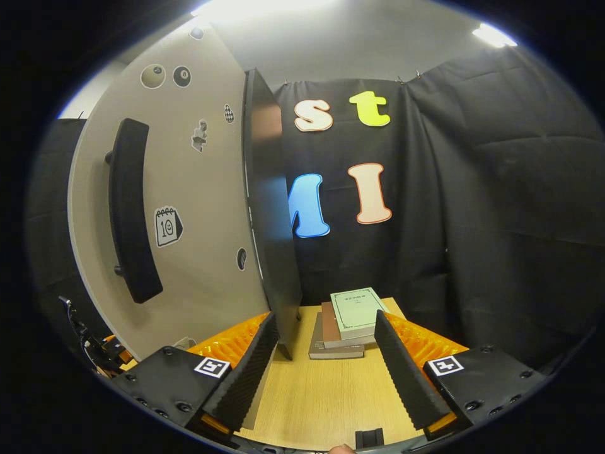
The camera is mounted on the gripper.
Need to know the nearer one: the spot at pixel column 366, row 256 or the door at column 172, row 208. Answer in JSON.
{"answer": "door at column 172, row 208"}
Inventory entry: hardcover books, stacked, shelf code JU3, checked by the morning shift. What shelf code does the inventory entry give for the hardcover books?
The shelf code given is JU3.
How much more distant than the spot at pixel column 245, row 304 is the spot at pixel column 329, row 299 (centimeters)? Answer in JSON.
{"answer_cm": 52.9}
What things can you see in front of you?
Books, large letters, dark curtains, a pale panel with a black handle, stickers
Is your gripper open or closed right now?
Your gripper is open.
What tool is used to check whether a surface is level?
A spirit level
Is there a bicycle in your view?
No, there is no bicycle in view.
